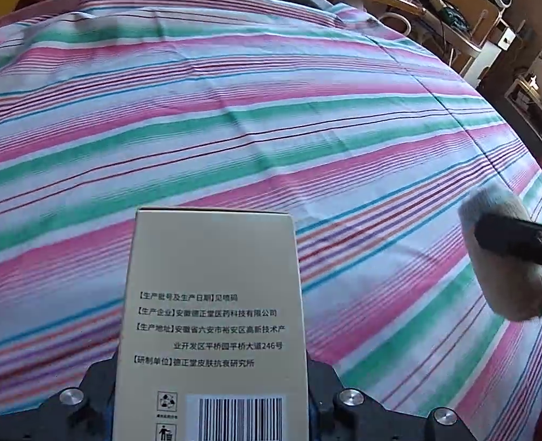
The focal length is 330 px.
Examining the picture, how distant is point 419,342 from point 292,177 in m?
0.128

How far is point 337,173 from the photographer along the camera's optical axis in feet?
0.752

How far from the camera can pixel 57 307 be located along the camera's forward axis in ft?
0.384

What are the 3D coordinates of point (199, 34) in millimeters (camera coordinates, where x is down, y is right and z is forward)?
(-189, -63, 289)

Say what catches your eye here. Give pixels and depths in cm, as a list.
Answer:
- striped cloth (158, 127): 19.7 cm

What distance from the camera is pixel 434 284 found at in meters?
0.201

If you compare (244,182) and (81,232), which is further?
(244,182)

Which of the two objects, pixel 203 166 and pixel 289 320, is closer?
pixel 289 320

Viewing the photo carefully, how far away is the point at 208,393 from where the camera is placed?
0.074 m

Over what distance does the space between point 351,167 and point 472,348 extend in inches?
6.09

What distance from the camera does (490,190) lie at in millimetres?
148

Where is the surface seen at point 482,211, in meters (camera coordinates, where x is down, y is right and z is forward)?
(-0.007, 0.110, 0.145)

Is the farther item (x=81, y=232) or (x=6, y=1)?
(x=6, y=1)

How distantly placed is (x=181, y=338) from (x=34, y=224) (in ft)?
0.368

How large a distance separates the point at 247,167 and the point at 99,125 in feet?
0.325

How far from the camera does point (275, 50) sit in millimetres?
311

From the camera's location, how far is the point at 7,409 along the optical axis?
84 millimetres

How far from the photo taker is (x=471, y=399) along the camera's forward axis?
159mm
